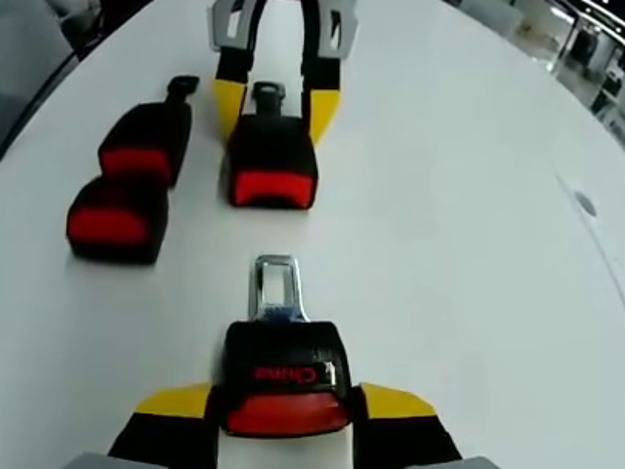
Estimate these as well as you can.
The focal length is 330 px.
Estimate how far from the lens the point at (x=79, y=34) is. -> 109.0 cm
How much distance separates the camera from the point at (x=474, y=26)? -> 86.3 cm
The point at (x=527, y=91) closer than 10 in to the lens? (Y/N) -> N
